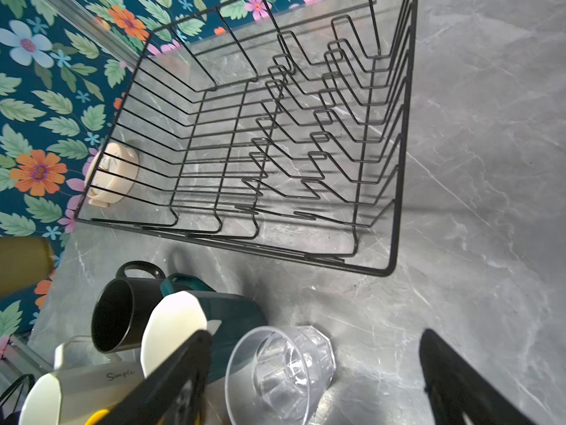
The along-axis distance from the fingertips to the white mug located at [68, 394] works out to 9.1 centimeters.
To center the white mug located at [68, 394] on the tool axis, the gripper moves 27.2 centimeters left and 21.0 centimeters down.
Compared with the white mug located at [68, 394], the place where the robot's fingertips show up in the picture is higher.
